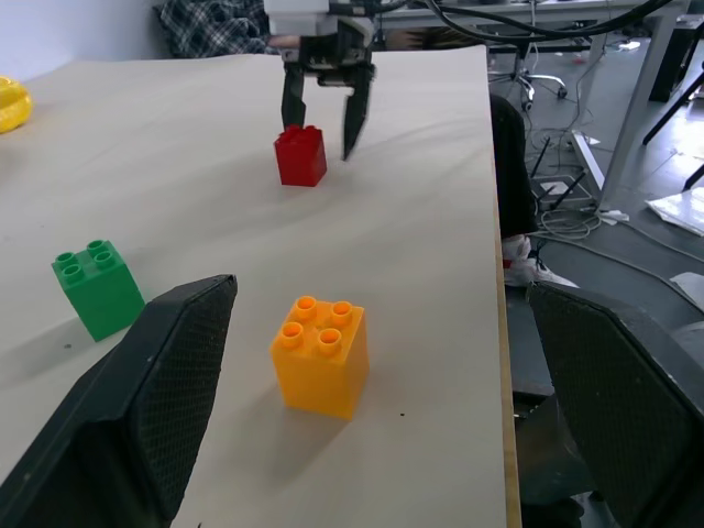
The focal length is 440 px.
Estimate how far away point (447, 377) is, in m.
0.203
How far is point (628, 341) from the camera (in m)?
0.069
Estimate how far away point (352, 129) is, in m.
0.369
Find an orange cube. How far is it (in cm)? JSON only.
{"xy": [319, 347], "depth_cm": 17.3}
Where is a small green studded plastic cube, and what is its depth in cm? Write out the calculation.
Pixel: (96, 281)
Edge pixels: (81, 251), (120, 329)
Span in pixels = √((120 − 81)² + (329 − 251)²) = 87 px
Physical span ≈ 5.0 cm
Depth = focal length × physical span / span in pixels = 440 × 5.0 / 87 = 25.3 cm
